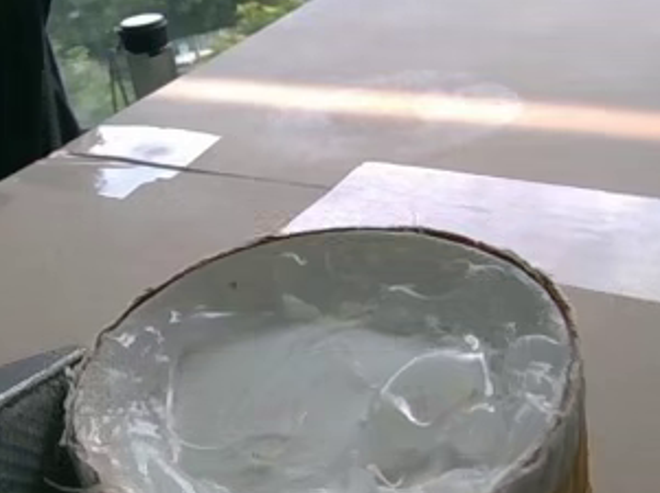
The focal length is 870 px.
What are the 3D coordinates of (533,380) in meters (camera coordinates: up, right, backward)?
(-0.013, 0.019, -0.080)

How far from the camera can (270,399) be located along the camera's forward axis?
0.084 m

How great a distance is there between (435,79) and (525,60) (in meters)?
0.049

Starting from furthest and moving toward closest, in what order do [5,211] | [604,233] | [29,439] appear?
1. [5,211]
2. [604,233]
3. [29,439]

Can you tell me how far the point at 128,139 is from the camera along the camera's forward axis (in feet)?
1.365

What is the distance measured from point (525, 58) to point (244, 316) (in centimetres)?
38.9

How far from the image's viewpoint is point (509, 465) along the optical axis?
0.233ft

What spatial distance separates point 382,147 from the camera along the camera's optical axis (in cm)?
37.1

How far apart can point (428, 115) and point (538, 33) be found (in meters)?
0.124

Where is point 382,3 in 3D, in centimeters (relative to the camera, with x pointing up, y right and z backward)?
(16.1, 3.5, -59.4)

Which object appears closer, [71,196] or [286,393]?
[286,393]

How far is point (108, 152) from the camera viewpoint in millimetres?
405

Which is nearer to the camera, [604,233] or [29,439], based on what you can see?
[29,439]

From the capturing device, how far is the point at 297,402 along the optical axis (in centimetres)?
8.3

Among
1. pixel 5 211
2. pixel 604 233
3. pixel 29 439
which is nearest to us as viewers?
pixel 29 439

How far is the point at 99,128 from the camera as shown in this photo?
0.435m

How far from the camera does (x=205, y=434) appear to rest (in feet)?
0.260

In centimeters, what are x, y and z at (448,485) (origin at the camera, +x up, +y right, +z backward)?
(-2.0, 1.0, -7.1)

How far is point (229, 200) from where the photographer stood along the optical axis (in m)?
0.344

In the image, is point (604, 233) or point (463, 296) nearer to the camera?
point (463, 296)

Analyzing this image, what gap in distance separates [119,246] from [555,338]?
25.5 centimetres

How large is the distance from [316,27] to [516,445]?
0.517m

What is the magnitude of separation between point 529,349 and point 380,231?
0.025 m
